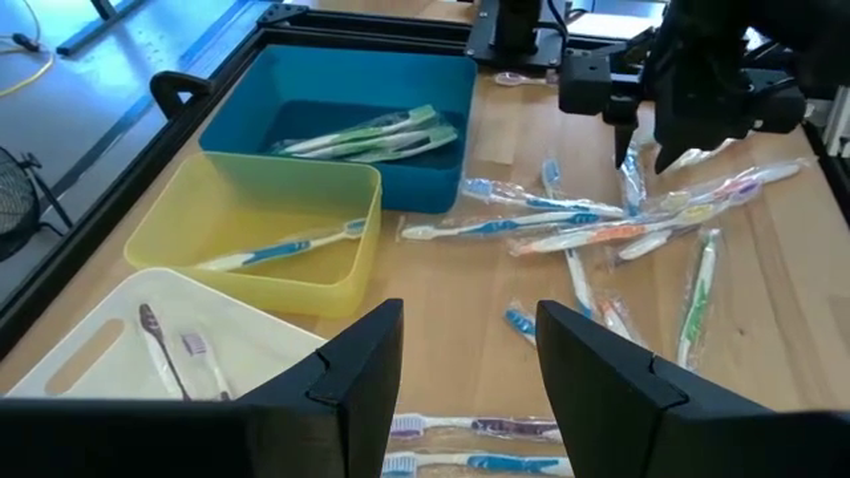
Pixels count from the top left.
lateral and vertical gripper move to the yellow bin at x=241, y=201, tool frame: 20.2 centimeters left / 5.3 centimeters down
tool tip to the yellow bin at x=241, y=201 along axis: 32.5 centimeters
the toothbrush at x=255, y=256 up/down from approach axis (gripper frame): 8.7 centimeters down
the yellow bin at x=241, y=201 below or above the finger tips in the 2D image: above
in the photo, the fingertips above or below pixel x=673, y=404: above
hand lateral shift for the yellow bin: 20.2 centimeters left
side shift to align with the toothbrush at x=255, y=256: 16.6 centimeters left
